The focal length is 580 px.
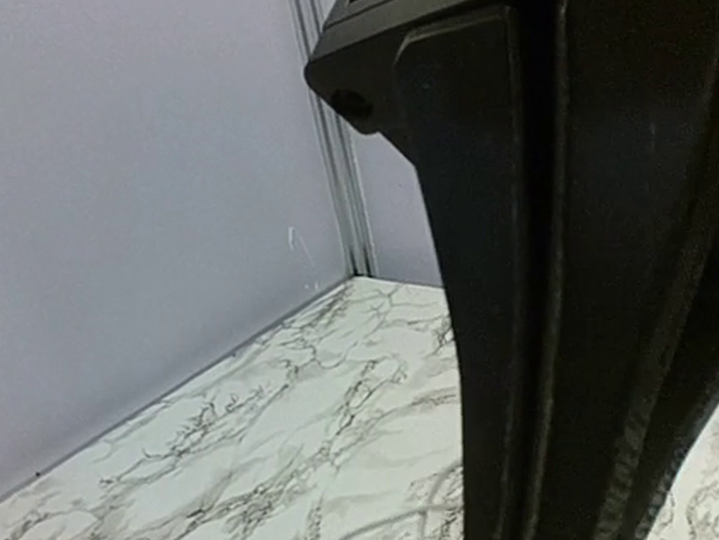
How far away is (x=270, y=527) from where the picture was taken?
1.317 ft

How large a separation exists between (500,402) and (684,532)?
35.7cm

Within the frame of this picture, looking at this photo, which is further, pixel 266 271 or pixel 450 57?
pixel 266 271

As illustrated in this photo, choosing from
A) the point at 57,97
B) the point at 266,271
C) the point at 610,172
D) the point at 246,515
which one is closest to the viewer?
the point at 610,172

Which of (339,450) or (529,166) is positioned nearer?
(529,166)

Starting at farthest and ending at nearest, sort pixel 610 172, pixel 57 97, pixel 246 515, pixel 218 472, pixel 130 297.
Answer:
pixel 130 297 → pixel 57 97 → pixel 218 472 → pixel 246 515 → pixel 610 172

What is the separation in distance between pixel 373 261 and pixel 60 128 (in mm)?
496

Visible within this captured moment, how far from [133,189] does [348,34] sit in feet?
1.854

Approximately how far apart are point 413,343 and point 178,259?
0.286m

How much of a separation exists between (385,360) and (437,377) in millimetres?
69

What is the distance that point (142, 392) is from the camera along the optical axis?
622mm

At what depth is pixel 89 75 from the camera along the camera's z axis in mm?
535

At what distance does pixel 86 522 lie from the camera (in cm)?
43.0

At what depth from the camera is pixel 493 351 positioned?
61 millimetres

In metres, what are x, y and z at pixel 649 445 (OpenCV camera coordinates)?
(0.039, 0.023, 0.069)

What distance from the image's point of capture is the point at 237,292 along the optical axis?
721 mm

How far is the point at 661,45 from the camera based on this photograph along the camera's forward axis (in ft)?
0.162

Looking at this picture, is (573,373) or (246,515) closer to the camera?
(573,373)

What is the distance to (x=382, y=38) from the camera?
0.081 meters

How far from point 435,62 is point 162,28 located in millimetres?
627

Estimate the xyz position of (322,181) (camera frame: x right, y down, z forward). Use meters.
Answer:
(-0.052, -0.127, 0.820)

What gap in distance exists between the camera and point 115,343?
59.2 centimetres

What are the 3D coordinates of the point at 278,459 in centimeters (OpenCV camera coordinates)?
(-7.0, 16.4, 47.9)
